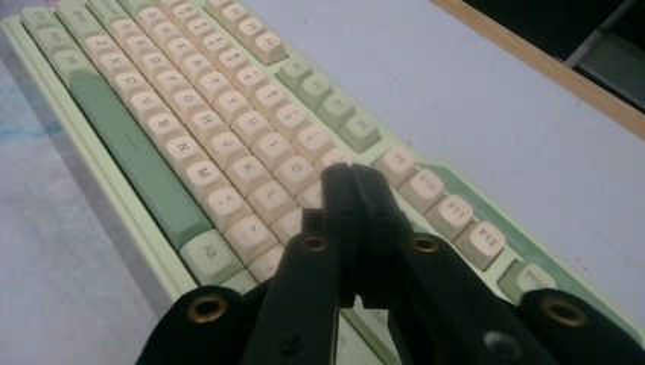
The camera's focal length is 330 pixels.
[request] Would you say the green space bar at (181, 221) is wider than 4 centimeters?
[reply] no
